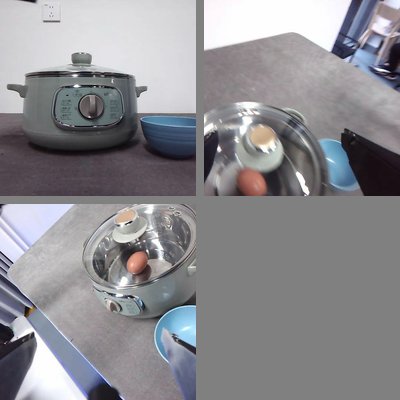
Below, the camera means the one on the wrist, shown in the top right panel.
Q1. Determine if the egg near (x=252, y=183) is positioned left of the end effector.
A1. Yes

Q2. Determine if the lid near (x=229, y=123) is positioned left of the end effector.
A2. Yes

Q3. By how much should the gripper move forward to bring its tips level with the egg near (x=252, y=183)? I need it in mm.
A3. 134

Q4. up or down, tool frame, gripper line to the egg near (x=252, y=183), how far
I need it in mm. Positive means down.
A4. +178

